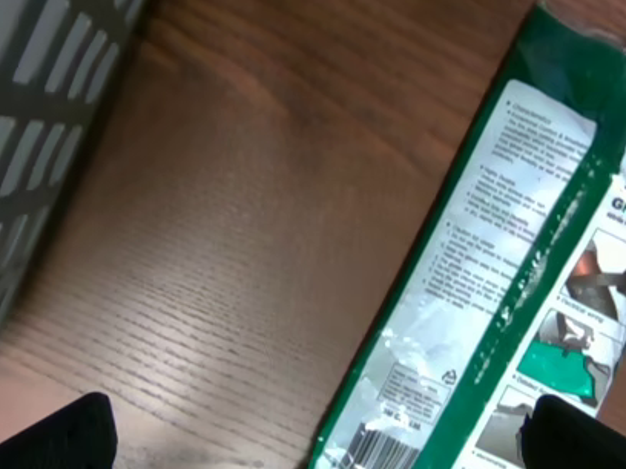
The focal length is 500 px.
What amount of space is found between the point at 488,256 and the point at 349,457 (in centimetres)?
13.2

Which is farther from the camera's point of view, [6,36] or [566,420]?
[6,36]

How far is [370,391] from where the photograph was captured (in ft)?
0.88

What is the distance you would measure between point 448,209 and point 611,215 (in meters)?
0.08

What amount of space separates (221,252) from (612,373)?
219 millimetres

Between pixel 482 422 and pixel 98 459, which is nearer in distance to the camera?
pixel 98 459

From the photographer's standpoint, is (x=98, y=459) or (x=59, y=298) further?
(x=59, y=298)

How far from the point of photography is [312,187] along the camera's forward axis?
262 mm

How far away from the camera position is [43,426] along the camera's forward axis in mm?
76

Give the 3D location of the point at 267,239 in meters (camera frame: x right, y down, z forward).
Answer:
(-0.024, 0.003, 0.264)

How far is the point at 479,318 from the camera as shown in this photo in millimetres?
262

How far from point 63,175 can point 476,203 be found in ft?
0.65

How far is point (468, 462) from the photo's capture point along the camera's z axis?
268mm

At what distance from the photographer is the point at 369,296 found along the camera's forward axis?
271 mm

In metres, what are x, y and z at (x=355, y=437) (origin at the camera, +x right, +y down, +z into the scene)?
(0.023, 0.111, 0.268)

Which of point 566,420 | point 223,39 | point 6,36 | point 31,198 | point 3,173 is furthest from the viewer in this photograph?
point 223,39

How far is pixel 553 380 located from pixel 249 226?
7.18 inches

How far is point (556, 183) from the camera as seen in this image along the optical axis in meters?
0.26

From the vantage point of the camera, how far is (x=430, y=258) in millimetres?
261

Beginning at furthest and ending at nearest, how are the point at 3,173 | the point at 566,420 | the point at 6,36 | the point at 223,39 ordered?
the point at 223,39
the point at 3,173
the point at 6,36
the point at 566,420

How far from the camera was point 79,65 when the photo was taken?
0.557ft

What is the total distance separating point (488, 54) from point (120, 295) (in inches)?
9.09

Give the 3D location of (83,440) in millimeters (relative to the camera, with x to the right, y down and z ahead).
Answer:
(-39, 35, 83)
